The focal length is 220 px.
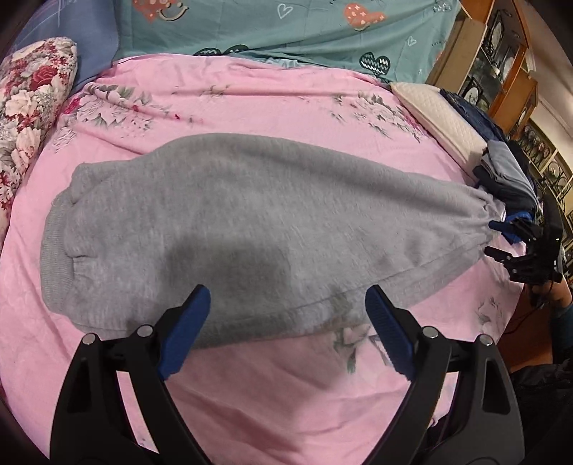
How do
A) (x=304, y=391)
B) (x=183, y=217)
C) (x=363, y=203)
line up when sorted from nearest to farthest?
1. (x=304, y=391)
2. (x=183, y=217)
3. (x=363, y=203)

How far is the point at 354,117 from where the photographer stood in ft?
1.352

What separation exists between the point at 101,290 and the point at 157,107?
295 mm

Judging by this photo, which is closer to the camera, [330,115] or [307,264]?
[307,264]

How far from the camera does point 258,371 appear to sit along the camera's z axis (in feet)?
0.417

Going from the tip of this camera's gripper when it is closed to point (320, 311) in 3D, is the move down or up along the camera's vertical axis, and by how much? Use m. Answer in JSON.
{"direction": "down", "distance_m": 0.026}

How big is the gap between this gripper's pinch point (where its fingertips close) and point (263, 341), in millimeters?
51

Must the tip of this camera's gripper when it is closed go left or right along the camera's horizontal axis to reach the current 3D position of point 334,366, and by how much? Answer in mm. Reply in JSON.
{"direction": "right", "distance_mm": 36}

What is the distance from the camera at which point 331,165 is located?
0.705 ft

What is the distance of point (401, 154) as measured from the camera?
38.5cm

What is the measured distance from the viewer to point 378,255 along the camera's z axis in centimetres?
19.6

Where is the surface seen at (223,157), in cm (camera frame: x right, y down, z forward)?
(-5.4, -6.0, 17.6)

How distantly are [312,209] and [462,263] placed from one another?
228 millimetres

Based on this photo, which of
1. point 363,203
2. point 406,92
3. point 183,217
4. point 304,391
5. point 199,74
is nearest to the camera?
point 304,391

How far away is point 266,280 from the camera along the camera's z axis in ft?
0.514

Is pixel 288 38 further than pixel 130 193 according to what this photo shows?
Yes

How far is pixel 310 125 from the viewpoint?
342mm

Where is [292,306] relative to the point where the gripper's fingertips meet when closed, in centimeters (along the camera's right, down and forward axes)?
(0.4, 2.0, 1.7)

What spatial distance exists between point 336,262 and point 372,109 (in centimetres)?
48.4

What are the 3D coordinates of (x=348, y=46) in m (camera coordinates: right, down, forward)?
(0.205, -0.594, 0.519)

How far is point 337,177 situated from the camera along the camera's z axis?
0.219m

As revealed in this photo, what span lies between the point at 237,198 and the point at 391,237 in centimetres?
16.0

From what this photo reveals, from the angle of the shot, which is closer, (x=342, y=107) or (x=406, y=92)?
(x=342, y=107)

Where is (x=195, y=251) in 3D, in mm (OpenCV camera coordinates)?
(-67, 18, 152)

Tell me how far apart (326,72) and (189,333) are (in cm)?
63.7

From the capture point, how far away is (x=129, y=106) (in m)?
0.254

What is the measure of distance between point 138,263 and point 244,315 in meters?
0.089
